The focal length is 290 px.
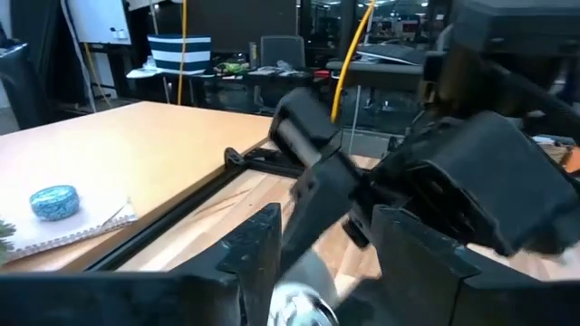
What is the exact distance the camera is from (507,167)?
11.6 cm

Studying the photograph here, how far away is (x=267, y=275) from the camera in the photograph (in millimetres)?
81

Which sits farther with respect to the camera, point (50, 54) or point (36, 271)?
point (50, 54)

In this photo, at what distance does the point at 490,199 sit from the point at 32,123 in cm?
171.6

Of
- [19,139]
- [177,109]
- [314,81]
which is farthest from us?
[314,81]

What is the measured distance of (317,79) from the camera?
216.4cm

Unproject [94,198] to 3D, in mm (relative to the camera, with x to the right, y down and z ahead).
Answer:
(-364, 61, 535)

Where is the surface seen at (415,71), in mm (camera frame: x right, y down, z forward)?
(340, -263, 809)

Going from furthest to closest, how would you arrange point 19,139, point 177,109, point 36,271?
point 177,109, point 19,139, point 36,271

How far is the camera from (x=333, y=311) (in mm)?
150

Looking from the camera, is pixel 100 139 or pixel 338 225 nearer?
pixel 338 225

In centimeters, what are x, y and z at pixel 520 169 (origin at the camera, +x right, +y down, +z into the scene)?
(9.0, 0.2, 11.5)

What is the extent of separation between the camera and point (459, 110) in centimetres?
17.6

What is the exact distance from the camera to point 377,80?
87.8 cm

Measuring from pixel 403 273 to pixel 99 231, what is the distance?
0.508 metres

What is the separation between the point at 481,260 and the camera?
0.063 metres

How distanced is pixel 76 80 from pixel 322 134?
14.768 ft

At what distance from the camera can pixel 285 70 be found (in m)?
2.227

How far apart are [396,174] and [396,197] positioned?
1.4cm

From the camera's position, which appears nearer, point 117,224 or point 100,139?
point 117,224

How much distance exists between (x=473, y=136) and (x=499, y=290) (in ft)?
0.306

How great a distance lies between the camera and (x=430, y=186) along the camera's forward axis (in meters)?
0.144

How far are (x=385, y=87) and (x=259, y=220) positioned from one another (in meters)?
0.876
